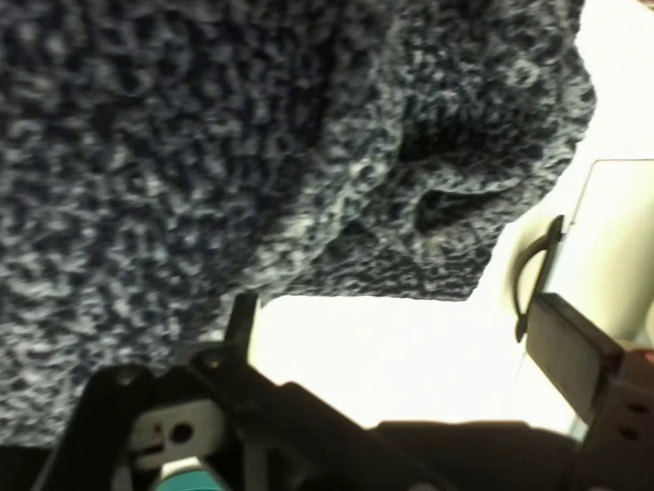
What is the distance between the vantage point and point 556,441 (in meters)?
0.095

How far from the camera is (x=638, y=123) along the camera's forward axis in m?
0.433

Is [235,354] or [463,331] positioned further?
[463,331]

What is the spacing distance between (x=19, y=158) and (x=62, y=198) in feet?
0.075

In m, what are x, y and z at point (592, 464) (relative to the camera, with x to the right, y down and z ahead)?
(0.039, 0.033, 0.077)

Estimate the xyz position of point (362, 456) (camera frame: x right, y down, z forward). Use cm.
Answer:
(0.5, 3.3, 7.8)

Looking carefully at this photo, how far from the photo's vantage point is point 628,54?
0.400 m

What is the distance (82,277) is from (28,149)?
62mm

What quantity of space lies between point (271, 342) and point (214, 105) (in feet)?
0.881

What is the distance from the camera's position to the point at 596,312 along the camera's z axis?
0.535 m

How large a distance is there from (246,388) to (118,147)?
0.150 metres

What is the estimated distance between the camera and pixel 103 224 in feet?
0.725

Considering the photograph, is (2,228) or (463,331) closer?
(2,228)

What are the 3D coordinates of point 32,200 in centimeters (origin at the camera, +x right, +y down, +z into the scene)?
(-12.8, -2.0, 20.9)

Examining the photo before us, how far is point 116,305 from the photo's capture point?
240 millimetres

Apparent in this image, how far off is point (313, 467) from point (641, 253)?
0.531 meters

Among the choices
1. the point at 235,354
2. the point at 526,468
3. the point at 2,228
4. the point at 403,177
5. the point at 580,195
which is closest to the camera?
the point at 526,468

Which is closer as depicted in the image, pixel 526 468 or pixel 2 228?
pixel 526 468

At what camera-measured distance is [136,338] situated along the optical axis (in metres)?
0.254

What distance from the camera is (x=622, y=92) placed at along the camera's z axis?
0.414 metres

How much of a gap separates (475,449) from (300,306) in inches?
13.50

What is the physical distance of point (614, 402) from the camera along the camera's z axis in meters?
0.095

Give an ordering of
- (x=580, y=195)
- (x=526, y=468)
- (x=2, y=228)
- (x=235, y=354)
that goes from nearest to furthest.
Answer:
(x=526, y=468) → (x=235, y=354) → (x=2, y=228) → (x=580, y=195)
